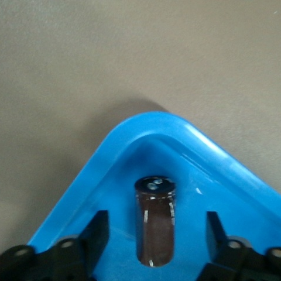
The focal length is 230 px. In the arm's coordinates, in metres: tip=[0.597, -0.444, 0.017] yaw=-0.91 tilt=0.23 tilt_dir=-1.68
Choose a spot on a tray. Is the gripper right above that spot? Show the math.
Tray: at (228, 161)
Spot straight below the gripper: (156, 228)
Gap right in the picture ≈ 0.047 m
Gap up in the picture ≈ 0.052 m
Picture right, in the arm's axes = (cos(yaw), sin(yaw)) = (cos(-0.91), sin(-0.91)) = (0.614, -0.790)
Picture up, in the arm's axes = (-sin(yaw), cos(yaw)) = (0.790, 0.614)
Move = gap right * picture right + gap up * picture up = 0.047 * (0.614, -0.790) + 0.052 * (0.790, 0.614) = (0.070, -0.005) m
Target = tip + move = (0.597, -0.444) + (0.070, -0.005) = (0.667, -0.449) m
Length of the move = sqrt(0.070^2 + (-0.005)^2) = 0.070 m
Lined up (within 0.02 m)? 0.070 >= 0.02, so no
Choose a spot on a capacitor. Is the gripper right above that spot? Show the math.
Capacitor: at (155, 222)
Spot straight below the gripper: (156, 228)
Gap right in the picture ≈ -0.001 m
Gap up in the picture ≈ 0.011 m
Picture right, in the arm's axes = (cos(yaw), sin(yaw)) = (cos(-0.91), sin(-0.91)) = (0.614, -0.790)
Picture up, in the arm's axes = (-sin(yaw), cos(yaw)) = (0.790, 0.614)
Move = gap right * picture right + gap up * picture up = -0.001 * (0.614, -0.790) + 0.011 * (0.790, 0.614) = (0.008, 0.008) m
Target = tip + move = (0.597, -0.444) + (0.008, 0.008) = (0.605, -0.436) m
Length of the move = sqrt(0.008^2 + 0.008^2) = 0.011 m
Lined up (within 0.02 m)? 0.011 < 0.02, so yes
